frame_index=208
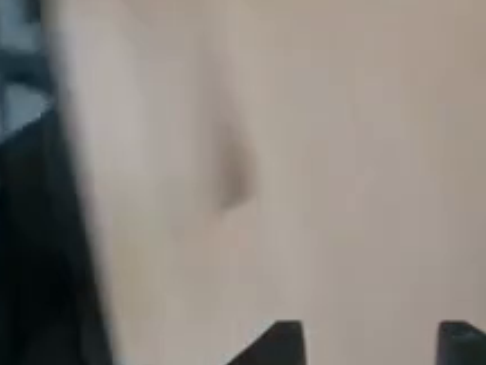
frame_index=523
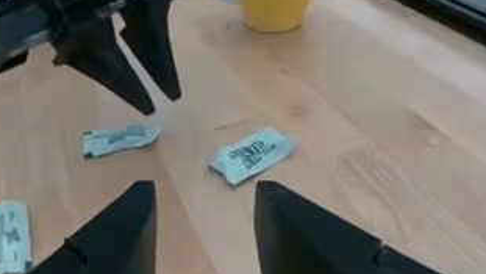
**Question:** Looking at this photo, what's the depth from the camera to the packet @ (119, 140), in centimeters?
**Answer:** 36.8 cm.

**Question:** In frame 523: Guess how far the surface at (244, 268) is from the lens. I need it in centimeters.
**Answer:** 28.1 cm.

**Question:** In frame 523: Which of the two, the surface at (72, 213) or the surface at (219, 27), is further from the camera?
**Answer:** The surface at (219, 27).

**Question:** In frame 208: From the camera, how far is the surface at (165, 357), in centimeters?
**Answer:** 26.1 cm.

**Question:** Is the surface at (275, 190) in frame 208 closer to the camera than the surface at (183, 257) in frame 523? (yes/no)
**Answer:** Yes.

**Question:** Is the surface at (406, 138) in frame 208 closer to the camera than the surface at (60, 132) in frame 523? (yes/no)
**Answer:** Yes.

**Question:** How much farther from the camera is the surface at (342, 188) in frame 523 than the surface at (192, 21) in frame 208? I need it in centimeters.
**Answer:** 8.0 cm.

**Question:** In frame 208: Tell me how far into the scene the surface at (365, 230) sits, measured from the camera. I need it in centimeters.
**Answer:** 19.2 cm.

